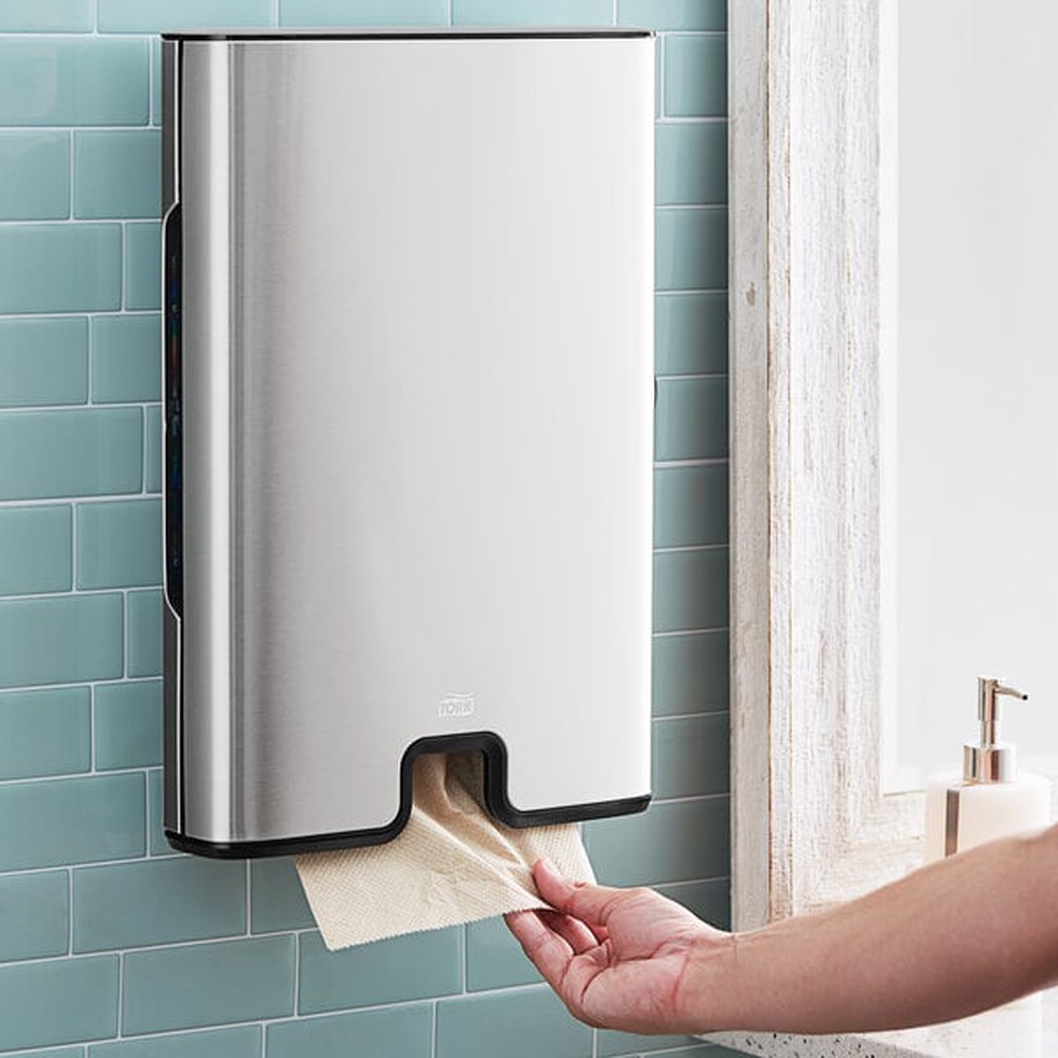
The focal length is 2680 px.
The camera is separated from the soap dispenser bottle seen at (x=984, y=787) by 5.3 ft.
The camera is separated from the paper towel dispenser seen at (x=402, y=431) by 4.8 ft.
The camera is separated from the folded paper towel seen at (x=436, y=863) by 4.9 ft.
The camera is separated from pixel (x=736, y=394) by 5.5 ft.
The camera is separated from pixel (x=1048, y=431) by 5.7 ft.
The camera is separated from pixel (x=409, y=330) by 4.8 ft.
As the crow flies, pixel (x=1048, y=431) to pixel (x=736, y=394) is 0.7 ft.
